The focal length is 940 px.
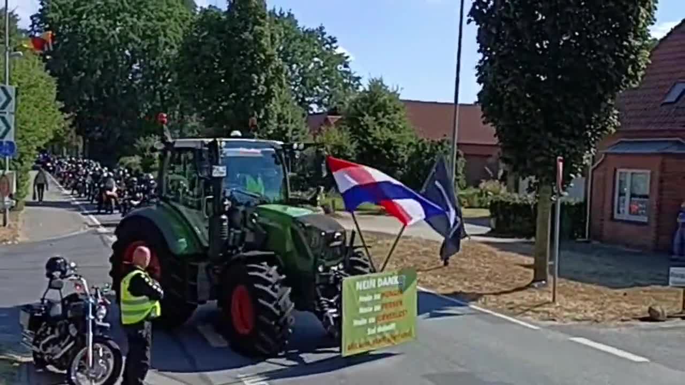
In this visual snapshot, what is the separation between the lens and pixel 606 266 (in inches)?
885

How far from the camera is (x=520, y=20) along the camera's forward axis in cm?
1702

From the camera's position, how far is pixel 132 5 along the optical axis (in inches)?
2835

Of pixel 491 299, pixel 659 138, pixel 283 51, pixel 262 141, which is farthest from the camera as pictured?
pixel 283 51

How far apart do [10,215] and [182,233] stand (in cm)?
2323

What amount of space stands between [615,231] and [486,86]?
1241 centimetres

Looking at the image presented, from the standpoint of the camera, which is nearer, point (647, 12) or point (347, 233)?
point (347, 233)

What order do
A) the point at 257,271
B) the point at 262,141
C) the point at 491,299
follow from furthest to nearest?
the point at 491,299 > the point at 262,141 > the point at 257,271

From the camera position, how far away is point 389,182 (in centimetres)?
1260

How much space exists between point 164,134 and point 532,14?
23.7 feet

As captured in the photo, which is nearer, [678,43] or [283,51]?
[678,43]

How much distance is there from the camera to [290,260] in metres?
11.8

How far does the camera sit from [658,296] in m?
17.4

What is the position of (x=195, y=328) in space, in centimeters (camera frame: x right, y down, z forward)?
(-207, 191, 1325)

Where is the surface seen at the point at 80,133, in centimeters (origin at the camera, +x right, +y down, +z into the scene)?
(-2049, -462, 7369)

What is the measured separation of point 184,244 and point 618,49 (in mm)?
8871

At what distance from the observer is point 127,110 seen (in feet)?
223

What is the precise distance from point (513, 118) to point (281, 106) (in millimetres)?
26604

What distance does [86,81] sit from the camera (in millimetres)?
68688

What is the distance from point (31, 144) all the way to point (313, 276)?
85.2 feet

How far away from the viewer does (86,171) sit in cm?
4956

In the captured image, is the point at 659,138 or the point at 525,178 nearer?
the point at 525,178

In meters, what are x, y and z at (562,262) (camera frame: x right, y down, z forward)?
(5.40, 1.72, 23.16)
